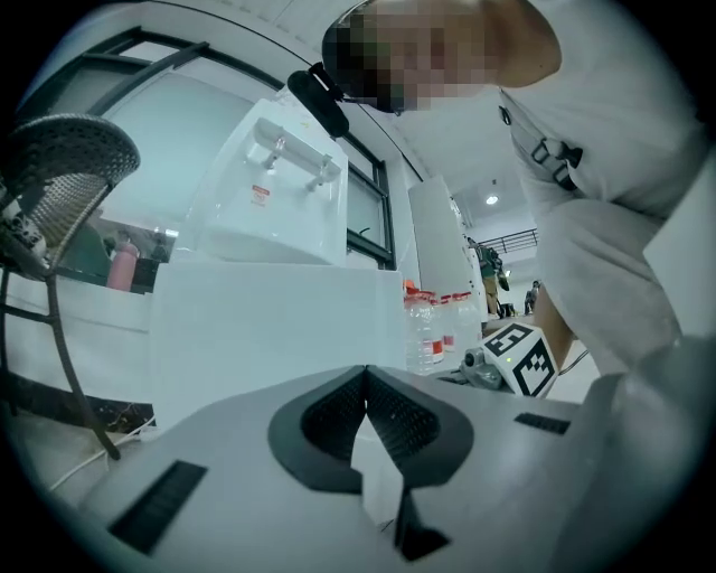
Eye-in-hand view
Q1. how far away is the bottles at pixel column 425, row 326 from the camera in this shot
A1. 728 millimeters.

